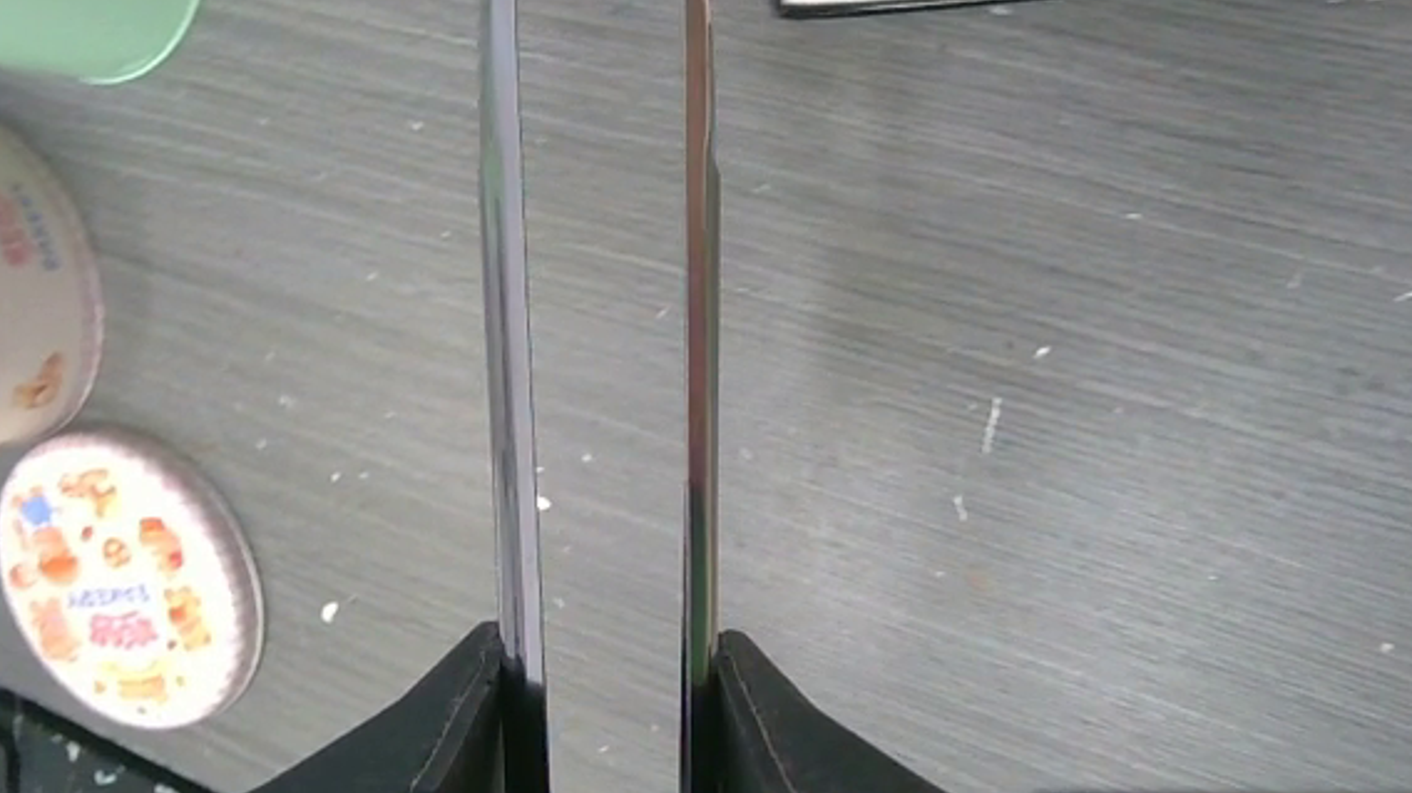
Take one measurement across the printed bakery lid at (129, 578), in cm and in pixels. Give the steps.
True size ~ 13.1 cm
Opposite edges: (59, 438), (200, 720)
Size in the image = sqrt((200 - 59)**2 + (720 - 438)**2) = 315 px
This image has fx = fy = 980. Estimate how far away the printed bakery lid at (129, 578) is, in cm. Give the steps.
Distance = focal length * true size / size in the image = 980 * 13.1 / 315 = 40.8 cm
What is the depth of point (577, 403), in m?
0.329
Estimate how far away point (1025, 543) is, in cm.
29.4
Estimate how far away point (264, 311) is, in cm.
36.1
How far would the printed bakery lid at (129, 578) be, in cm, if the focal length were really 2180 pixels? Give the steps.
Distance = focal length * true size / size in the image = 2180 * 13.1 / 315 = 90.7 cm
